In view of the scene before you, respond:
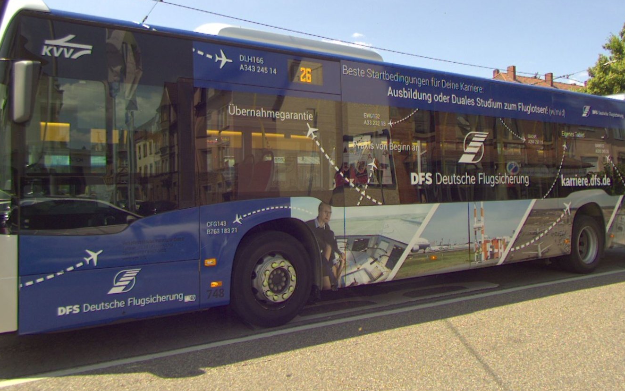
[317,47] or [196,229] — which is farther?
[317,47]

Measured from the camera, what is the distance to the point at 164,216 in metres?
4.09

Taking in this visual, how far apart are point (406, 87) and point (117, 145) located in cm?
349

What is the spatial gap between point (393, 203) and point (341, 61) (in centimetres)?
174

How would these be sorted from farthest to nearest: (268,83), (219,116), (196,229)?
(219,116)
(268,83)
(196,229)

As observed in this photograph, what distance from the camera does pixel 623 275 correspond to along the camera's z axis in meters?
7.44

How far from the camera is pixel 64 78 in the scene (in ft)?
12.2

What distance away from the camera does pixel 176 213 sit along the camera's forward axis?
13.7 feet

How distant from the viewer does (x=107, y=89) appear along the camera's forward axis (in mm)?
3919

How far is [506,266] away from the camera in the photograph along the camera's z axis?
813 cm

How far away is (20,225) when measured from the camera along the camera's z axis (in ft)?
11.2

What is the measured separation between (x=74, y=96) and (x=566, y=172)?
7686mm

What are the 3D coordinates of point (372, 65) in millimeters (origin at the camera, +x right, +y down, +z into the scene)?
(712, -1494, 5564)

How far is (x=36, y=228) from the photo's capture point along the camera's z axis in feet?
11.5

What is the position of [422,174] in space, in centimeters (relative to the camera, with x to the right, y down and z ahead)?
(137, -25, 593)

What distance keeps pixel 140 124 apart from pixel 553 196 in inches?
251

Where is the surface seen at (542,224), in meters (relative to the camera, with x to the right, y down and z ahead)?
(3.48, 0.41, 7.40)

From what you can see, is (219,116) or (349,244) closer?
(349,244)

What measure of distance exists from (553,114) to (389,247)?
389 centimetres

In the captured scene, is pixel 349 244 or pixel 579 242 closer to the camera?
pixel 349 244

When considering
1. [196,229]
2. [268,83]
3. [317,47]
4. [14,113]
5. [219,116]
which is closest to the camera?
[14,113]

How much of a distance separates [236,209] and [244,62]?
55.7 inches

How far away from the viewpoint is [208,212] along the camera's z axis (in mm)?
4365
